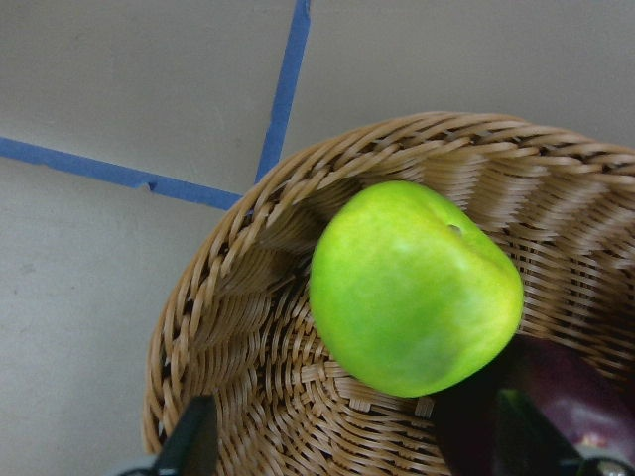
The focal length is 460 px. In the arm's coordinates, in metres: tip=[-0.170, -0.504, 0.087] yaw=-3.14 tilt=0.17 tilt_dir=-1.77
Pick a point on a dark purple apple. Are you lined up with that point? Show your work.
Dark purple apple: pixel (576, 399)
Where the gripper would land: (345, 381)
Offset right in the image: about 0.087 m
Offset up in the image: about -0.005 m
Image right, in the arm's axes = (cos(yaw), sin(yaw)) = (cos(-3.14), sin(-3.14)) = (-1.000, -0.002)
Image up, in the arm's axes = (-sin(yaw), cos(yaw)) = (0.002, -1.000)
Move = offset right * image right + offset up * image up = 0.087 * (-1.000, -0.002) + (-0.005) * (0.002, -1.000) = (-0.087, 0.005) m
Goal = tip + move = (-0.170, -0.504) + (-0.087, 0.005) = (-0.257, -0.499) m
Length of the move = sqrt((-0.087)^2 + 0.005^2) = 0.087 m
Lined up (within 0.02 m)? 0.087 >= 0.02, so no
